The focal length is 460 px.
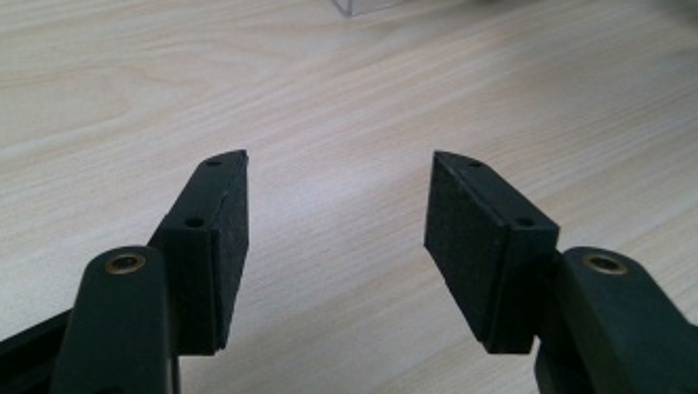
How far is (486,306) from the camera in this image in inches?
3.25

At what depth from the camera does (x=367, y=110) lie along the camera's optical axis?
0.615 ft

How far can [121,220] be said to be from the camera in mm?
144

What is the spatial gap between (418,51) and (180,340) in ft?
0.565

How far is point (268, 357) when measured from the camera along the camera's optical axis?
5.18 inches

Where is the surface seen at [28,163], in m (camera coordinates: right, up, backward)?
(-0.110, 0.012, -0.147)

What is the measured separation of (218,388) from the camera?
125 millimetres

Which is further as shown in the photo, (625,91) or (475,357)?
(625,91)

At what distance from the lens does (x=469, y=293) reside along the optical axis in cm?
8.9

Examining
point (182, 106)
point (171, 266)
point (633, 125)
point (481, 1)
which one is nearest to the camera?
point (171, 266)

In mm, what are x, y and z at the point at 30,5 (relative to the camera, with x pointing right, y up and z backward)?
(-137, 83, -183)

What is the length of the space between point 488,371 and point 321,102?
4.48 inches

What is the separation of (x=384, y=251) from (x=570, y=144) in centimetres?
9.9

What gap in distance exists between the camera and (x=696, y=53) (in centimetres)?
24.8

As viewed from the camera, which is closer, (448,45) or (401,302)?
(401,302)

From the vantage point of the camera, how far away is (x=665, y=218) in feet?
0.615

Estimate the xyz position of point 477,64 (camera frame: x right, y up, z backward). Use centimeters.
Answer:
(5.8, 6.1, -21.4)

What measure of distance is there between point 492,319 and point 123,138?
13.8 centimetres

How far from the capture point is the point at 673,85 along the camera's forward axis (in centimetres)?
23.1

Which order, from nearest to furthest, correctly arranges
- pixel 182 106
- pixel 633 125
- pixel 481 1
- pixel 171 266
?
pixel 171 266
pixel 182 106
pixel 633 125
pixel 481 1

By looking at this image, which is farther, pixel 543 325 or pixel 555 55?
pixel 555 55

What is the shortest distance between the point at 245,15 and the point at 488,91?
11.4 centimetres

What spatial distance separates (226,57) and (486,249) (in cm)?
14.7
